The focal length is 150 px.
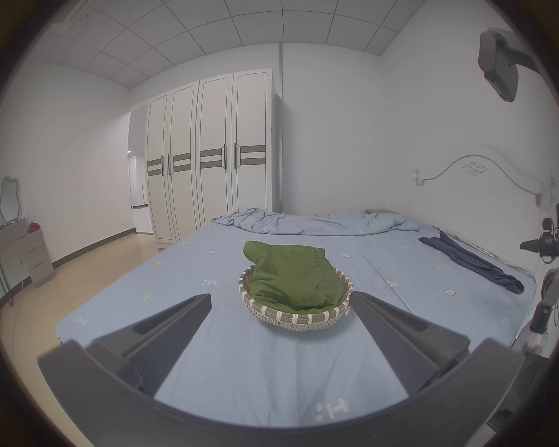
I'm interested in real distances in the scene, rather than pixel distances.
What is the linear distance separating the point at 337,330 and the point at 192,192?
1681 mm

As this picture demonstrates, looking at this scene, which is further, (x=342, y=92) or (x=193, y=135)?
(x=342, y=92)

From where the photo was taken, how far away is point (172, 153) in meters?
1.338

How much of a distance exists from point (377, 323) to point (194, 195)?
173.4cm

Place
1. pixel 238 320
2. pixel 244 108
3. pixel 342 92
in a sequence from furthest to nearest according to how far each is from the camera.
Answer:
1. pixel 342 92
2. pixel 244 108
3. pixel 238 320

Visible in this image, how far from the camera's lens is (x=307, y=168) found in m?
1.799

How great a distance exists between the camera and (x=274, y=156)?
5.008 ft

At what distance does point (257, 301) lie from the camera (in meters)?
0.258

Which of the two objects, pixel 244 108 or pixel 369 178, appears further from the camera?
pixel 369 178

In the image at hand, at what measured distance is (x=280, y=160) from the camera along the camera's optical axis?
1.786 m

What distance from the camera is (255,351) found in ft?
0.766

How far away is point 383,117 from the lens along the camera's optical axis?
59.73 inches

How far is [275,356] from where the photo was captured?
0.740 feet

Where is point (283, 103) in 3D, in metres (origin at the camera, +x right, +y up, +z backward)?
(0.047, 1.535, -1.592)

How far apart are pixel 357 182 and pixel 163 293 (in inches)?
83.82

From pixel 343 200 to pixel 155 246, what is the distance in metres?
2.642

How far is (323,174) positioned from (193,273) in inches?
69.92

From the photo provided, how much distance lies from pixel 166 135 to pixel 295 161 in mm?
1552

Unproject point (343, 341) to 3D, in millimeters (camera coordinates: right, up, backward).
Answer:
(134, -245, -248)

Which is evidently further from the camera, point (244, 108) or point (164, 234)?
point (164, 234)

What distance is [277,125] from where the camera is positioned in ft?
5.485

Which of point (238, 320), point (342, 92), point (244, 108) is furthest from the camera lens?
point (342, 92)

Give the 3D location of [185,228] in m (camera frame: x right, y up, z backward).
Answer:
(-1.106, -0.058, -1.583)
